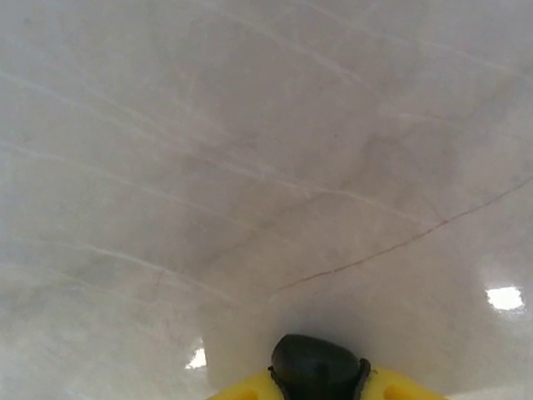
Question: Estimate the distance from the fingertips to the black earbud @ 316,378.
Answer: 1.5 cm

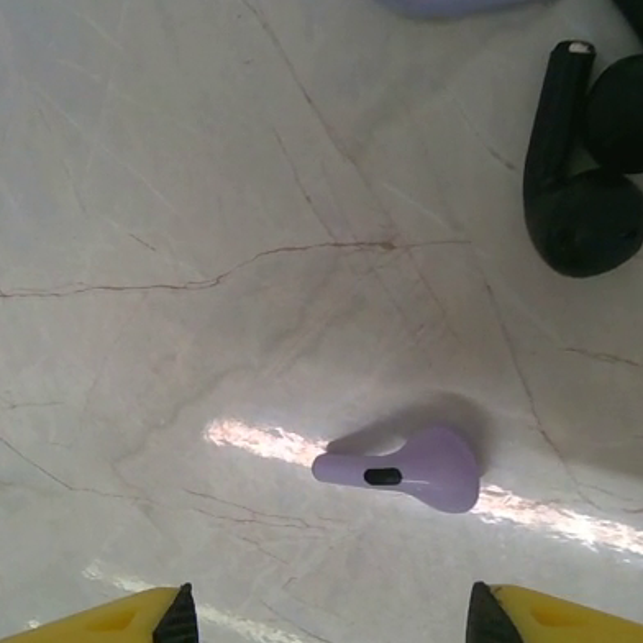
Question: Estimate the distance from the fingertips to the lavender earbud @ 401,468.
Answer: 3.0 cm

